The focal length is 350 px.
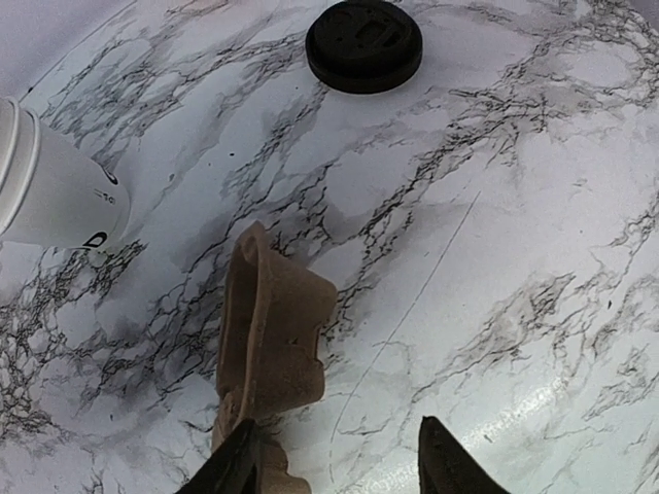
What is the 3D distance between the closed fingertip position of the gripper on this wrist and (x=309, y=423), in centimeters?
12.4

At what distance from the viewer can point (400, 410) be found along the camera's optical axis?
0.197 metres

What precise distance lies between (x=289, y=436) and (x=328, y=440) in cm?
2.6

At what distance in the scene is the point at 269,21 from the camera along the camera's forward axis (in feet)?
0.853

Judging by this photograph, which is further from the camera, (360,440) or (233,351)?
(360,440)

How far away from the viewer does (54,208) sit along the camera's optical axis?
16.4cm

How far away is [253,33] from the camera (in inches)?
10.22

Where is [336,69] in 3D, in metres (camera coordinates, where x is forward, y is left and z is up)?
(0.222, 0.000, 0.130)

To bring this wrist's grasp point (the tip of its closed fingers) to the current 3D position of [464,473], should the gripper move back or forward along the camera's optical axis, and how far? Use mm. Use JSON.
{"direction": "back", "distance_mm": 32}

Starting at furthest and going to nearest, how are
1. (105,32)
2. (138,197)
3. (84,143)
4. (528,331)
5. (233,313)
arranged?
(105,32), (84,143), (138,197), (528,331), (233,313)

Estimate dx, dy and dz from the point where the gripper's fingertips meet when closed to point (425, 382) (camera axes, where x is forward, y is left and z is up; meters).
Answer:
(0.105, -0.054, -0.025)

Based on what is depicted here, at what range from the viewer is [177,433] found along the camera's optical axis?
21.1 centimetres

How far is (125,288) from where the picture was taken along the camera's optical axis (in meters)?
0.234

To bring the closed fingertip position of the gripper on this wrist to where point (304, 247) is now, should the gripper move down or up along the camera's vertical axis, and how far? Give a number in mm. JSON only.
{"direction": "up", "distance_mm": 57}

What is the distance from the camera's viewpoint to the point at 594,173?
0.204 meters

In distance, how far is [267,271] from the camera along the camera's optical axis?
13.1cm

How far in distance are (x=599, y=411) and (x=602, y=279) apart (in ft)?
0.305

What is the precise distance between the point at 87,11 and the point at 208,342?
1.457 feet

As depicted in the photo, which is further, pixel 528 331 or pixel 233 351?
pixel 528 331

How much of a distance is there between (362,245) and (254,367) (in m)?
0.113

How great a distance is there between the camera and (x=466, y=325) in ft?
0.658

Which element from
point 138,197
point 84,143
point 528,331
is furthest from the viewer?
point 84,143

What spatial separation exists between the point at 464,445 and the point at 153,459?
0.226 meters

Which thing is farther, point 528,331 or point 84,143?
point 84,143

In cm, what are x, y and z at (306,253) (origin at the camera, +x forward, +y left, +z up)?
(22.1, 1.9, 0.0)

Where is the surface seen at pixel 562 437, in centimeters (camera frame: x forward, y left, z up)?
(17.8, -15.3, -12.5)

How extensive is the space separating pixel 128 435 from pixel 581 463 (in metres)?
0.340
